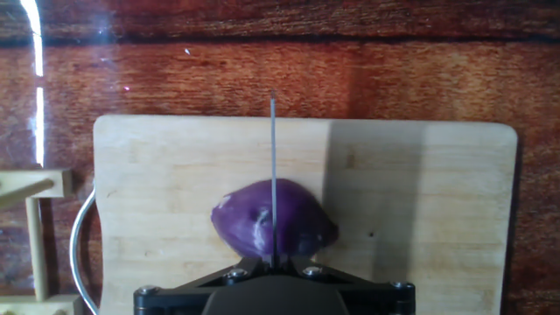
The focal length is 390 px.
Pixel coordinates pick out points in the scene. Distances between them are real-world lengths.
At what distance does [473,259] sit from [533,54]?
0.569ft

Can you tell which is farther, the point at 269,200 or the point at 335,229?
the point at 335,229

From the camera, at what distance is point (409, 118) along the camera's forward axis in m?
0.327

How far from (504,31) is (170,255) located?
32.5 cm

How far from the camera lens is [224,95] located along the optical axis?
32.4cm

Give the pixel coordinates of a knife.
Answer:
(273, 179)

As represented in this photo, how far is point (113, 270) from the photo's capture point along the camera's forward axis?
0.325 m

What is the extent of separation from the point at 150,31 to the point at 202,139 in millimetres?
97

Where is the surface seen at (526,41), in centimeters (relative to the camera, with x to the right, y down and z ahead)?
(19.7, -9.1, 32.1)

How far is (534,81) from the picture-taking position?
325 mm

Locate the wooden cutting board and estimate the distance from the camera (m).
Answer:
(420, 210), 0.320 m

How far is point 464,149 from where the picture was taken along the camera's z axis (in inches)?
12.40

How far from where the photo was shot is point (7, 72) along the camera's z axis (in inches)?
12.64

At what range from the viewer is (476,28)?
319 mm

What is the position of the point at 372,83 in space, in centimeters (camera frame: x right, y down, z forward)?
(7.3, -5.7, 32.4)

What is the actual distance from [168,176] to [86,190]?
77 mm

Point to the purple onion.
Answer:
(268, 216)

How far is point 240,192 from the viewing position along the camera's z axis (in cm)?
28.4

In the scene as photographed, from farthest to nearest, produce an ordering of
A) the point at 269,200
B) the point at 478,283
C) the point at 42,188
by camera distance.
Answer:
the point at 478,283 → the point at 42,188 → the point at 269,200

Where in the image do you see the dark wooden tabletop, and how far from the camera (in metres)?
(280, 79), 0.323 metres

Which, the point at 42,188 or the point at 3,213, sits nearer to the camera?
the point at 42,188
